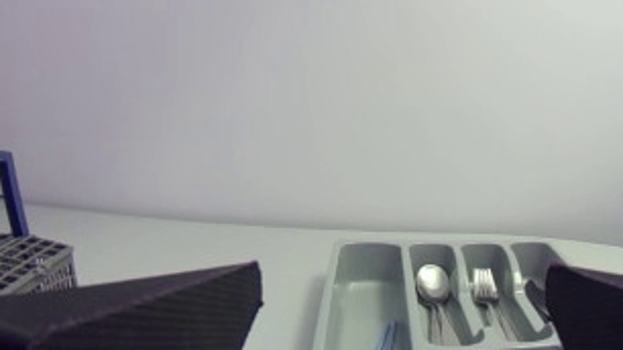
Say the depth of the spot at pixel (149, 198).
It's 89.1 cm away.

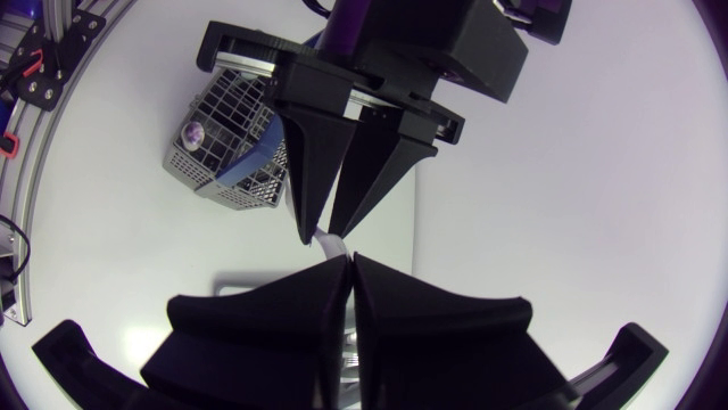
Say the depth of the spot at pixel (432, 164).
It's 80.2 cm away.

